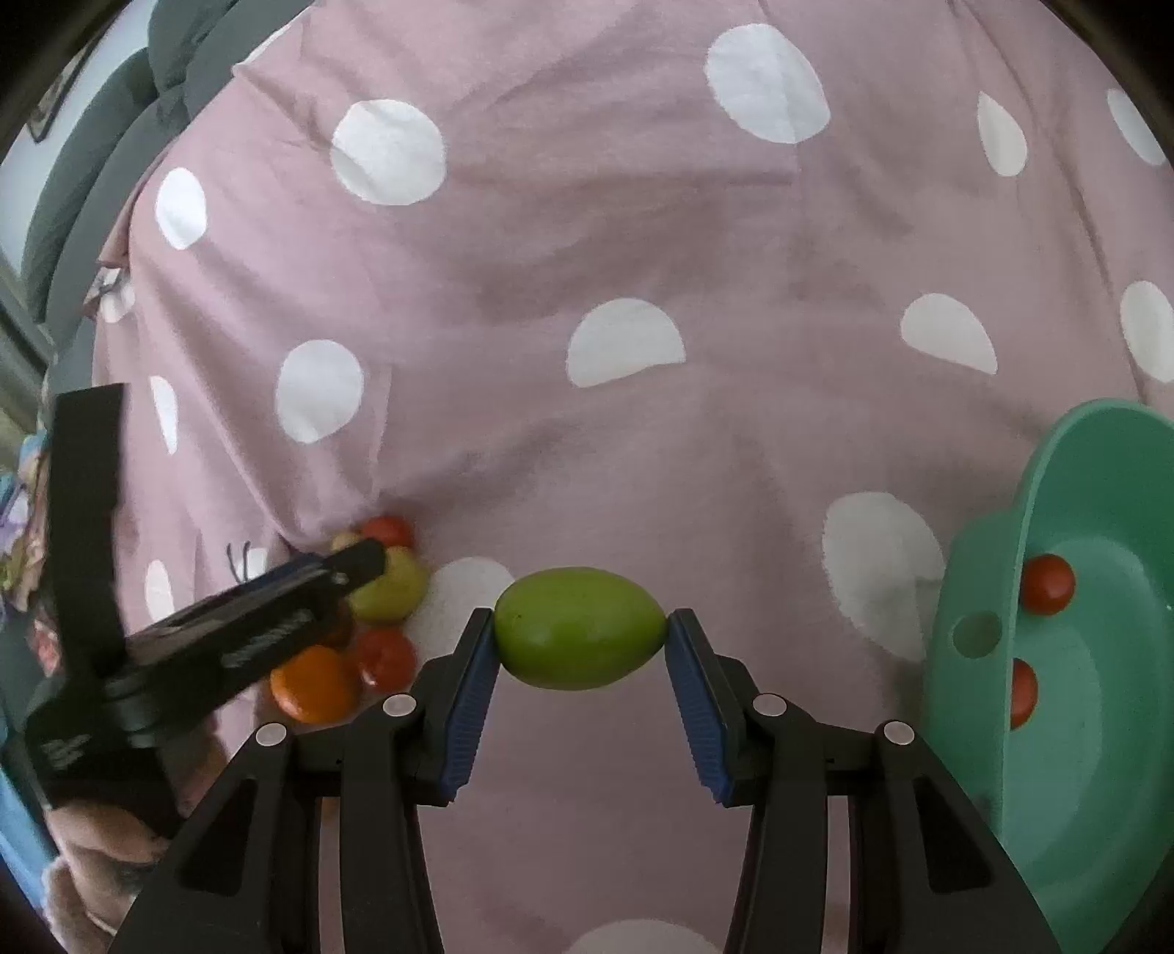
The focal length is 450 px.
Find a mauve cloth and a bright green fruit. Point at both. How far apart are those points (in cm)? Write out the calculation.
Mauve cloth: pixel (772, 442), depth ≈ 16.0 cm
Bright green fruit: pixel (577, 627), depth ≈ 9.8 cm
Gap in the image plane ≈ 8.8 cm
Depth gap = 16.0 - 9.8 = 6.2 cm
Distance = √(gap in the image plane² + depth gap²) = √(8.8² + 6.2²) = 10.8 cm
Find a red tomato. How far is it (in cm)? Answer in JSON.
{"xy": [385, 654], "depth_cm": 18.1}
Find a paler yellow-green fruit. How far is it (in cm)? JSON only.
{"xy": [389, 597], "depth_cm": 19.6}
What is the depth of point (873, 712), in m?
0.10
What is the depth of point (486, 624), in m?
0.10
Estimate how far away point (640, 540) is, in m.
0.19
